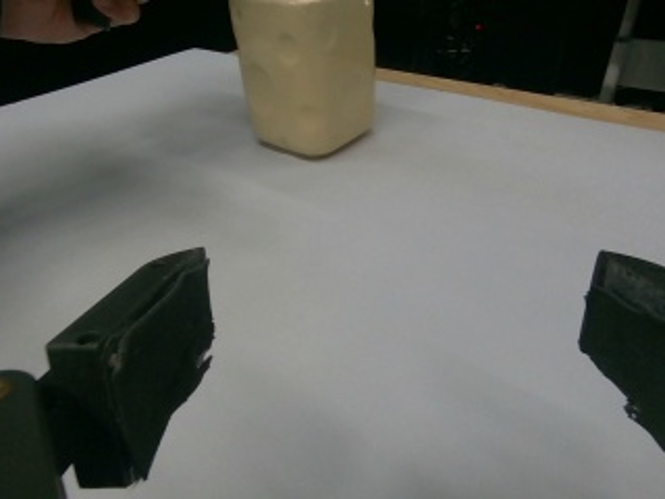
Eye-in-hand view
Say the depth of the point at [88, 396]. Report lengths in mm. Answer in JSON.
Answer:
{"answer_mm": 63}
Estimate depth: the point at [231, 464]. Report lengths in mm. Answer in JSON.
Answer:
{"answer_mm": 165}
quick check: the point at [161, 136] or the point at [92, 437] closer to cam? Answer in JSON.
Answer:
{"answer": "point at [92, 437]"}
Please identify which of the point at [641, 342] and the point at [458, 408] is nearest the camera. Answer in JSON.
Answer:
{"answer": "point at [641, 342]"}
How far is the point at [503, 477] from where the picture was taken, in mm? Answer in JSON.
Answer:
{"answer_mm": 152}
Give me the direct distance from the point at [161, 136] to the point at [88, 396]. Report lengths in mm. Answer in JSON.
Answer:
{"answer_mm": 384}
